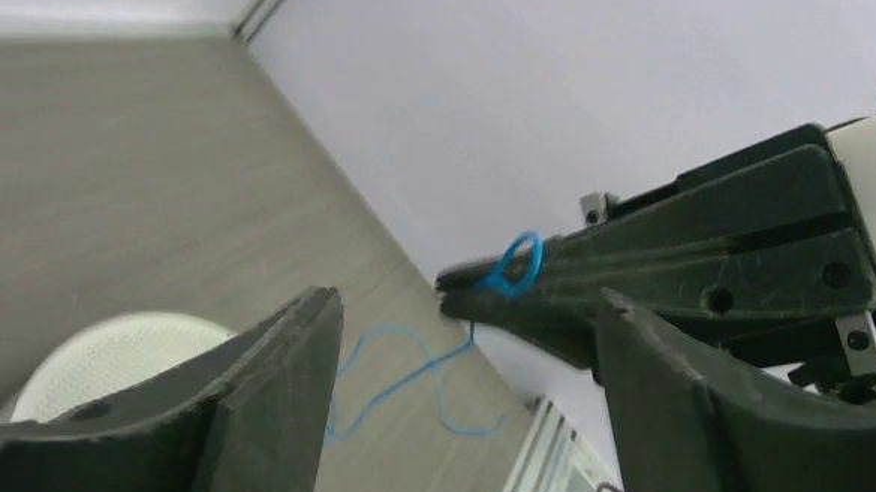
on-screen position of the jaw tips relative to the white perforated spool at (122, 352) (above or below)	Above.
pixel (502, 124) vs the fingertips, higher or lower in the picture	Higher.
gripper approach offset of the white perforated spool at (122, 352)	0.115 metres.
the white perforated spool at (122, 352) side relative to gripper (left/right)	Left.
